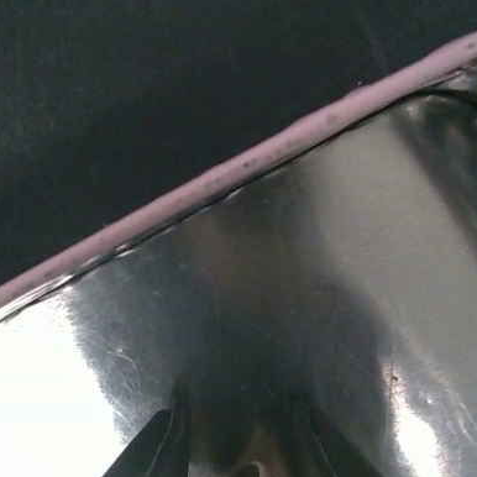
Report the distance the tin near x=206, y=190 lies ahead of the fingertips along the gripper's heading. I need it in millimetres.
Approx. 20mm
